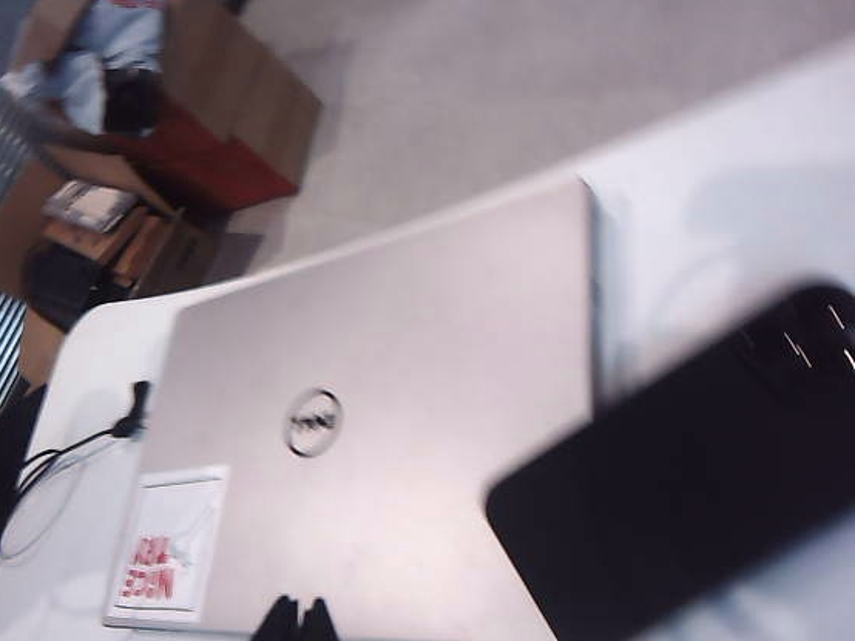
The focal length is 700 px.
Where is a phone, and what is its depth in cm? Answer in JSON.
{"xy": [695, 476], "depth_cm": 26.1}
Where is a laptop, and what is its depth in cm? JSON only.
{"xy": [366, 386], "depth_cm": 38.5}
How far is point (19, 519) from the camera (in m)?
0.60
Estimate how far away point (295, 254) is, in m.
1.69
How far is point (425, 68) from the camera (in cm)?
166.6
